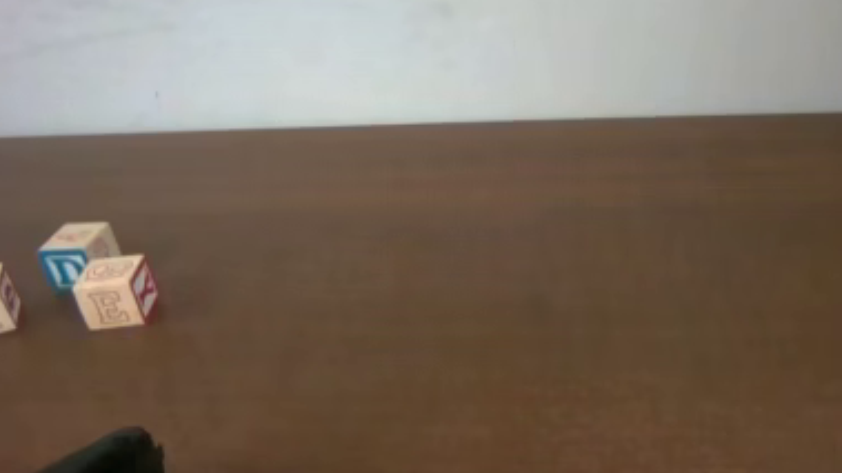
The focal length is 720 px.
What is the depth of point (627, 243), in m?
0.461
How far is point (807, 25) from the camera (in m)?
0.583
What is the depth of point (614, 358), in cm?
36.7
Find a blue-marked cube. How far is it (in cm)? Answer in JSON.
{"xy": [78, 254], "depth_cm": 43.0}
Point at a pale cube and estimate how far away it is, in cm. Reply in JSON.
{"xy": [114, 289], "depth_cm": 39.6}
